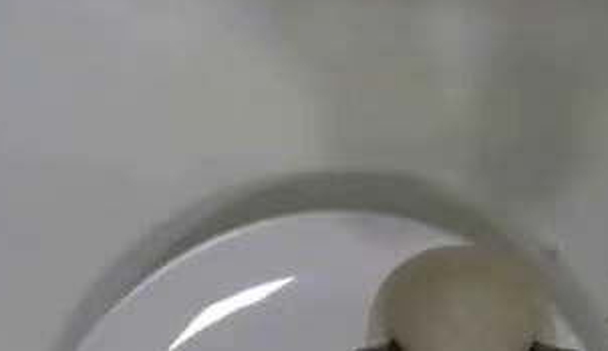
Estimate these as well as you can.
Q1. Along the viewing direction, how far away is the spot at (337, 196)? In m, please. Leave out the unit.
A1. 0.383

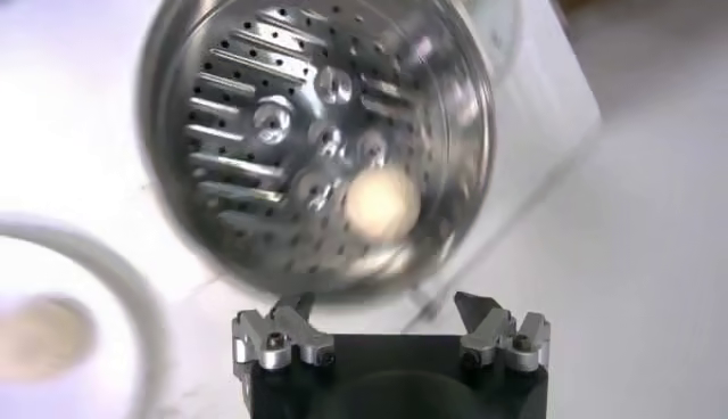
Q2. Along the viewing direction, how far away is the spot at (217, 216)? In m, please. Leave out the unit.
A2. 0.328

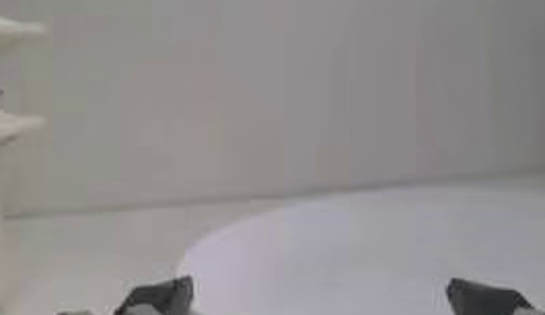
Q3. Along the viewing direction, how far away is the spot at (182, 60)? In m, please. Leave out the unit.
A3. 0.662

